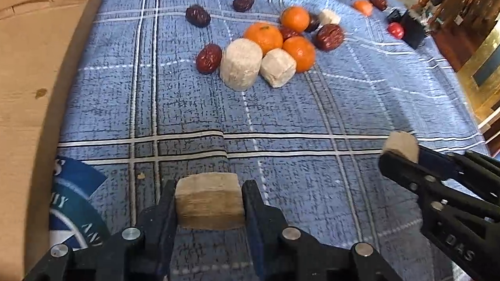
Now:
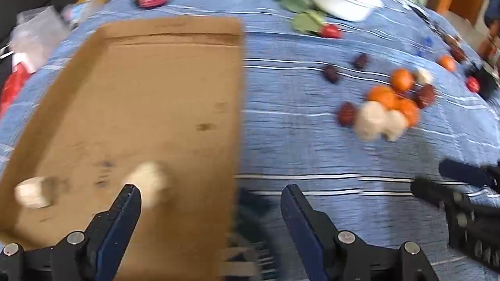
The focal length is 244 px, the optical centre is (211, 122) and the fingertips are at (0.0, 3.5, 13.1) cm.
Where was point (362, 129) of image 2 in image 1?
[228, 73]
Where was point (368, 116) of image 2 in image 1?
[234, 56]
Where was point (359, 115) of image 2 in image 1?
[224, 57]
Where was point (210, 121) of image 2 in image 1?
[44, 86]
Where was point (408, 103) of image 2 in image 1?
[299, 42]
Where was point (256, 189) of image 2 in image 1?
[84, 158]
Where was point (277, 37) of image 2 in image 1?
out of view
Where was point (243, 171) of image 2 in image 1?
[71, 138]
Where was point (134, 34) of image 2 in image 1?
[0, 8]
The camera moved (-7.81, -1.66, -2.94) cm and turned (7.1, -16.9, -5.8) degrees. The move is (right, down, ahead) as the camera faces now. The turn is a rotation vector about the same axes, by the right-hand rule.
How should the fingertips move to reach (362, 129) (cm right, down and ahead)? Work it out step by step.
Match in image 1: (228, 73)
Lens distortion: too large to triangulate
Depth by eye ≈ 20.2 cm
Right of the camera ≈ 14.5 cm
Down from the camera ≈ 0.6 cm
From the fingertips = (right, down, depth) - fingertips = (14.5, 0.6, 20.2) - (0.0, 3.5, 13.1) = (14.5, -2.9, 7.1) cm
Between the fingers? no
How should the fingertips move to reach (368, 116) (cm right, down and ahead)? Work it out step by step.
Match in image 1: (234, 56)
Lens distortion: too large to triangulate
Depth by eye ≈ 19.3 cm
Right of the camera ≈ 14.7 cm
Down from the camera ≈ -0.6 cm
From the fingertips = (right, down, depth) - fingertips = (14.7, -0.6, 19.3) - (0.0, 3.5, 13.1) = (14.7, -4.1, 6.2) cm
Between the fingers? no
